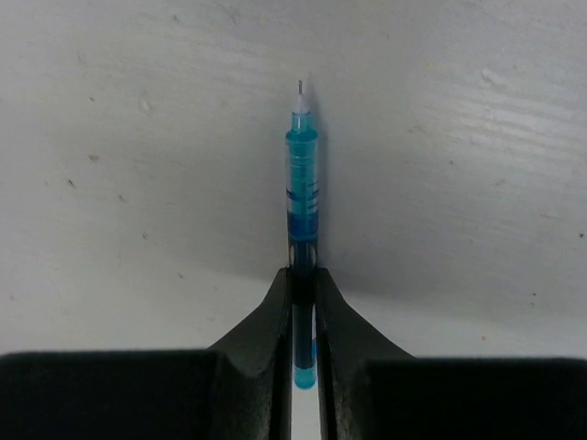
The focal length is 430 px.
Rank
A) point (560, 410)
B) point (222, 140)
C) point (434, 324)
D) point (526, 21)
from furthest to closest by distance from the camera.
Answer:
point (434, 324) → point (222, 140) → point (526, 21) → point (560, 410)

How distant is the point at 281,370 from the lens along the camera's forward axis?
64 mm

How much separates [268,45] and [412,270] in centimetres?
8.3

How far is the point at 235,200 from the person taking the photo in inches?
5.36

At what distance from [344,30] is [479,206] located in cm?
6.3

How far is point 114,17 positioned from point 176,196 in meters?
0.054

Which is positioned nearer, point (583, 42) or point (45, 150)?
point (583, 42)

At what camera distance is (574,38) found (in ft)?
0.312

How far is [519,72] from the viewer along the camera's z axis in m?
0.101

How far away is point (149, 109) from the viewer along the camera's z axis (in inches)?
4.87

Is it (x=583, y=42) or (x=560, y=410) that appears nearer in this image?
(x=560, y=410)

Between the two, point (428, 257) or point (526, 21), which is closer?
point (526, 21)

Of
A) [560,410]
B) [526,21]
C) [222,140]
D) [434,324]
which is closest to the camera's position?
[560,410]

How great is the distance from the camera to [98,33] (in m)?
0.114

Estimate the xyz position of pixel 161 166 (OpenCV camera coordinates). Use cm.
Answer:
(-4.1, -1.7, 13.4)

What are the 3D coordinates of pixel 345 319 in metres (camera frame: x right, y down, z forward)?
(0.012, 0.023, 0.097)

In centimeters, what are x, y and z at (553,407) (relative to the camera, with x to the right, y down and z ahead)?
(1.9, 1.4, 3.0)

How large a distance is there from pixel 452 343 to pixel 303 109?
4.06 inches

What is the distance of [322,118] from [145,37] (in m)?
0.051

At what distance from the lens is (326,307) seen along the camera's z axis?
10.5 centimetres

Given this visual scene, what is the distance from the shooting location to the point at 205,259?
0.152 meters

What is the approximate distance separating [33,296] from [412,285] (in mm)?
153

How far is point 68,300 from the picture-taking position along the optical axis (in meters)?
0.178
